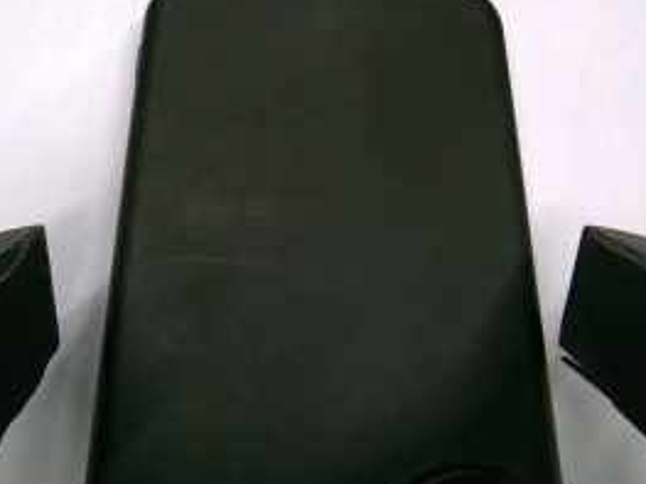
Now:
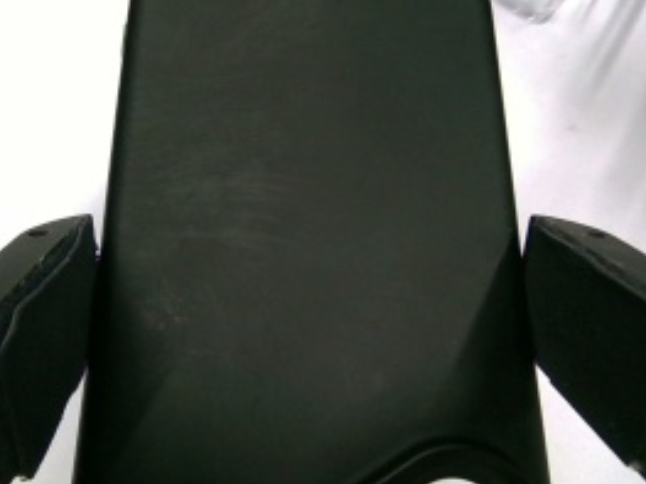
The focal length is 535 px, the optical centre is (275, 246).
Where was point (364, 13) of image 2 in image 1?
moved
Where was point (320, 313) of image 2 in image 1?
moved
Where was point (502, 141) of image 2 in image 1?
moved
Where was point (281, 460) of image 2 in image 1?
moved
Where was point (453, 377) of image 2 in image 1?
moved
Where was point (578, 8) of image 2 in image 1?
out of view
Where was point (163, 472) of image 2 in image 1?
moved
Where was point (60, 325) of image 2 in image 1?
on the gripper
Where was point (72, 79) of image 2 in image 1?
out of view
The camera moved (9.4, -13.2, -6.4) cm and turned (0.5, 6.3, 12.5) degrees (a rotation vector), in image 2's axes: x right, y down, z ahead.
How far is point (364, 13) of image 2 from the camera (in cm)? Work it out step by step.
In image 1: it moved, so can't triangulate
Depth by eye ~ 10.1 cm
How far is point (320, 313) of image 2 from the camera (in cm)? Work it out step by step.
In image 1: it moved, so can't triangulate
Depth by eye ~ 8.5 cm
